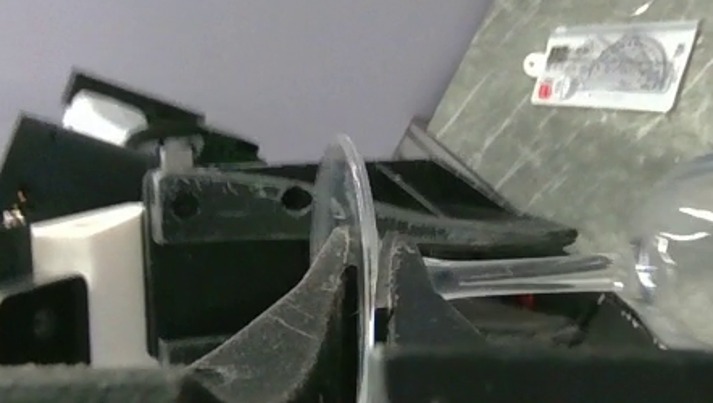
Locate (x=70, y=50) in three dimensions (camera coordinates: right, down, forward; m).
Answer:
(-0.296, -0.158, 0.741)

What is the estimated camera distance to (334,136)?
865mm

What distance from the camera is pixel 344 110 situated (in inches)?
33.58

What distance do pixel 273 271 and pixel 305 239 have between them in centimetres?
1.5

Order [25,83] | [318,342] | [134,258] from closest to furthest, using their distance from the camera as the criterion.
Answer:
[318,342] < [134,258] < [25,83]

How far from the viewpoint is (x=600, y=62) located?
0.636 m

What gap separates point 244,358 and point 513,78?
2.307 feet

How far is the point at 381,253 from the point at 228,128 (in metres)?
0.726

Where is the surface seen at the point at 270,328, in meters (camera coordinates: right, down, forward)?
(-0.011, 0.016, 0.091)

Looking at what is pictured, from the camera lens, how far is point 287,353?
3.23 inches

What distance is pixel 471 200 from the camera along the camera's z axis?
0.241 metres

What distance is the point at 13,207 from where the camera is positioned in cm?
26.8

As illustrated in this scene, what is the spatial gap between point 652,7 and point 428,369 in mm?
649

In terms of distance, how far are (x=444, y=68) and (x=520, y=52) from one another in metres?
0.134

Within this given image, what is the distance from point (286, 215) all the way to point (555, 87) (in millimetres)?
526

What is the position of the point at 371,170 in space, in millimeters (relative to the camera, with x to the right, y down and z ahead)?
(6, -11, 245)

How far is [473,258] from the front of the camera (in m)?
0.205

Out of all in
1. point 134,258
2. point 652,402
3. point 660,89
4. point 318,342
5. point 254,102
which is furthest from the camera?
point 254,102

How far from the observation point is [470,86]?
812 mm

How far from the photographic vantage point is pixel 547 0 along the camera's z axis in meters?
0.729

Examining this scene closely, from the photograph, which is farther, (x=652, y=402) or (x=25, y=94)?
(x=25, y=94)

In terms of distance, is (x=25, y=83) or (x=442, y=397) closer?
(x=442, y=397)

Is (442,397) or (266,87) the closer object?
(442,397)
